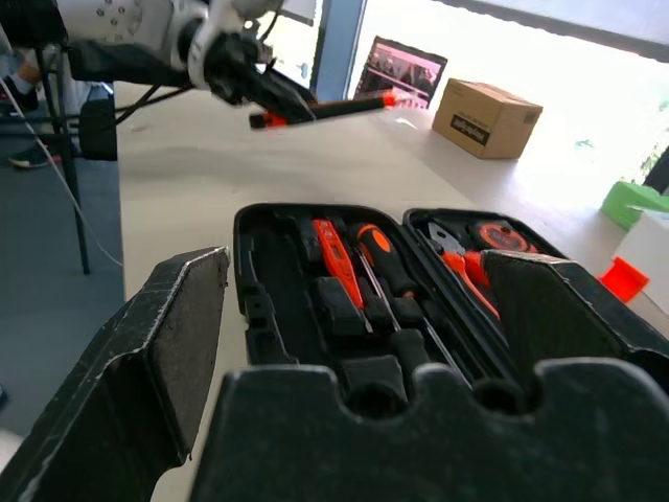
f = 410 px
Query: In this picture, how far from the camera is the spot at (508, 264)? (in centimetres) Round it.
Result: 9 centimetres
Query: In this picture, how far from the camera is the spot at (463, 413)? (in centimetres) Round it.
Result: 5 centimetres
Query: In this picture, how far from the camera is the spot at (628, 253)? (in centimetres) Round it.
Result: 42 centimetres
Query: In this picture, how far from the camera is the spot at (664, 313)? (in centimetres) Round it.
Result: 35 centimetres
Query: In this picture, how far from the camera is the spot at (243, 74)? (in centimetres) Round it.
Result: 37 centimetres
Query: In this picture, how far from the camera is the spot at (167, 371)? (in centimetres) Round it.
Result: 6 centimetres
